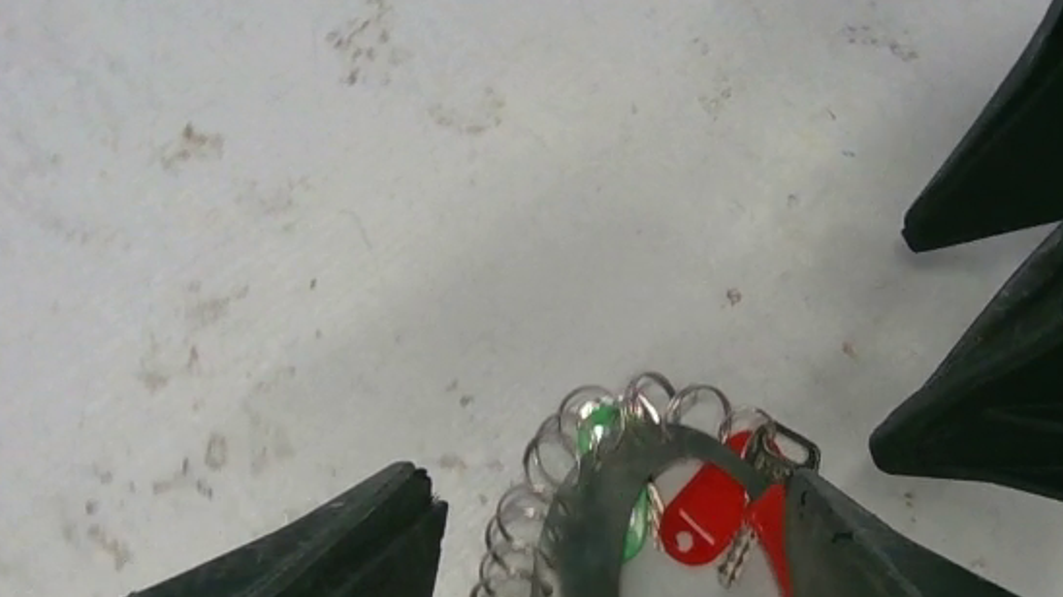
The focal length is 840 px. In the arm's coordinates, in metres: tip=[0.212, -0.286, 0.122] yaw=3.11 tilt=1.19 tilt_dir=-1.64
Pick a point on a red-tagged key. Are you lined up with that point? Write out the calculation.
Red-tagged key: at (703, 512)
Where the gripper would land if lowered vertically: (578, 548)
Offset right in the picture ≈ 0.038 m
Offset up in the picture ≈ 0.011 m
Picture right, in the arm's axes = (cos(yaw), sin(yaw)) = (cos(3.11), sin(3.11)) = (-1.000, 0.032)
Picture up, in the arm's axes = (-sin(yaw), cos(yaw)) = (-0.032, -1.000)
Move = offset right × picture right + offset up × picture up = 0.038 × (-1.000, 0.032) + 0.011 × (-0.032, -1.000) = (-0.038, -0.010) m
New position = tip + move = (0.212, -0.286) + (-0.038, -0.010) = (0.174, -0.296) m
Length of the move = √((-0.038)² + (-0.010)²) = 0.039 m
Lined up (within 0.02 m)? 0.039 ≥ 0.02, so no
